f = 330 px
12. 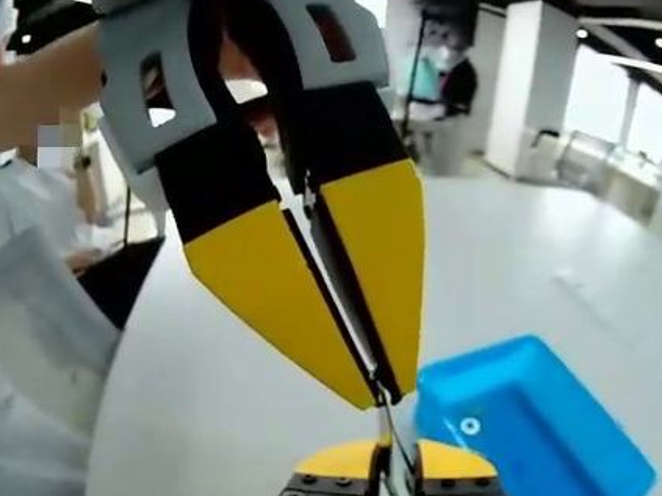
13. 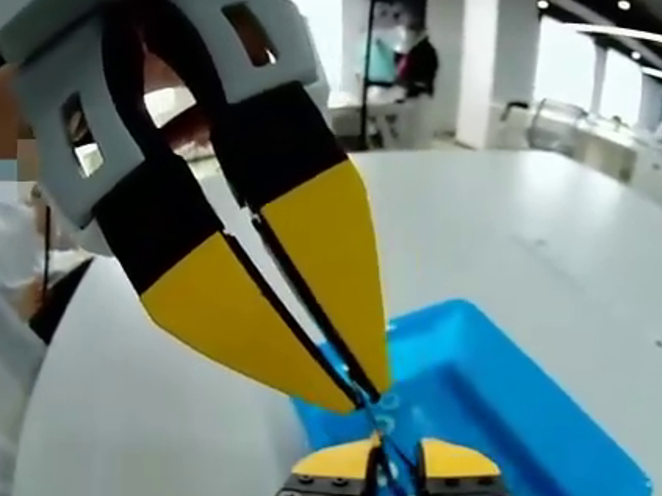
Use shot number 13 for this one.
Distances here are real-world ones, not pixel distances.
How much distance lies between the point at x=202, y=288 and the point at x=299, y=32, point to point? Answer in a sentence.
A straight line from the point at x=202, y=288 to the point at x=299, y=32 would be 6.6 centimetres long.
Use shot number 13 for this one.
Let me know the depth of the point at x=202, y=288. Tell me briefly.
The point at x=202, y=288 is at a depth of 7.0 centimetres.
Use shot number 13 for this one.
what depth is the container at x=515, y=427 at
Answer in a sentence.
The z-distance from the camera to the container at x=515, y=427 is 16.1 centimetres.
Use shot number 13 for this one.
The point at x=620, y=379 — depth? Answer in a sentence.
In camera coordinates, the point at x=620, y=379 has a depth of 17.9 centimetres.
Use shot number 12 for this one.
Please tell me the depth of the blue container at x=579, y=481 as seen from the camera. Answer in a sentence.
The photo places the blue container at x=579, y=481 at a depth of 15.5 centimetres.
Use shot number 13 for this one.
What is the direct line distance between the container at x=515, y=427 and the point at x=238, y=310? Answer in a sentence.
Taking depth into account, the container at x=515, y=427 and the point at x=238, y=310 are 19.0 centimetres apart.
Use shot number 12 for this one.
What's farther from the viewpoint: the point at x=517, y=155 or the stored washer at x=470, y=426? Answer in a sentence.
When the point at x=517, y=155 and the stored washer at x=470, y=426 are compared by camera distance, the farther is the point at x=517, y=155.
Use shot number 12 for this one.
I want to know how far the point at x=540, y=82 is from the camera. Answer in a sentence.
Along the camera's viewing axis, the point at x=540, y=82 is 258.0 centimetres out.
